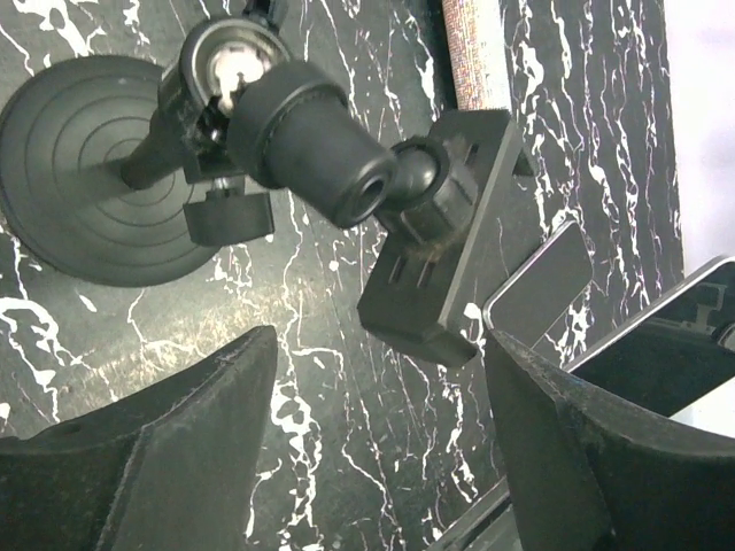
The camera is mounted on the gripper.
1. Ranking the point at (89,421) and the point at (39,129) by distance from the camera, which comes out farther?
point at (39,129)
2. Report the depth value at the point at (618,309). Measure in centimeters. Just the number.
55.3
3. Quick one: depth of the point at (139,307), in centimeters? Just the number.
26.6
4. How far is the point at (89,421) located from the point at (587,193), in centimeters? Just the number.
50.4
